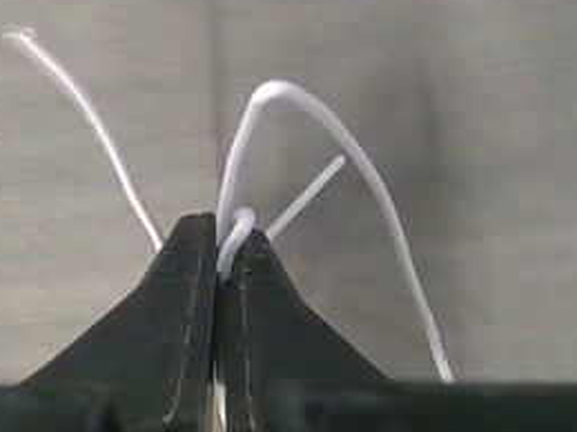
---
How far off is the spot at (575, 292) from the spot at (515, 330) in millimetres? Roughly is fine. 12
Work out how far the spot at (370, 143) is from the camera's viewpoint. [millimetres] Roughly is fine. 160
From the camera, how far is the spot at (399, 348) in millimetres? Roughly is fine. 163
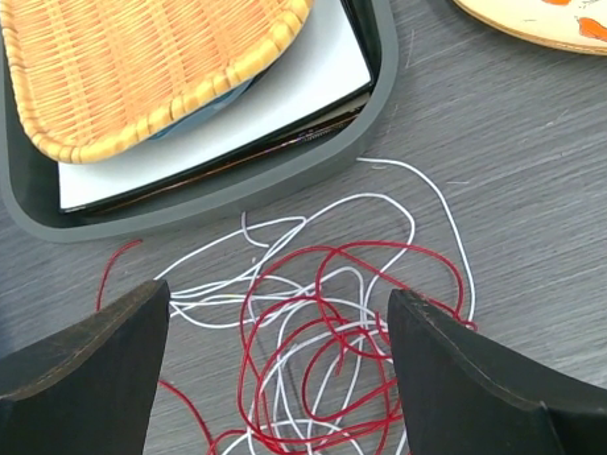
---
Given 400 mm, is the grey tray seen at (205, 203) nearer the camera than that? Yes
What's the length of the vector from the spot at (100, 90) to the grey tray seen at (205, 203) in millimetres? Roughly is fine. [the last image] 108
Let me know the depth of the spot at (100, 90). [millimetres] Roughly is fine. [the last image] 308
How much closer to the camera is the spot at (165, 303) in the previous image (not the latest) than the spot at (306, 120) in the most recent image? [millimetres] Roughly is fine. 199
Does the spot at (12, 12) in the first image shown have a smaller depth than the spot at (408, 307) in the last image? No
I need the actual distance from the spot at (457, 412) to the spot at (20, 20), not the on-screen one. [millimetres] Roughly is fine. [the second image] 365
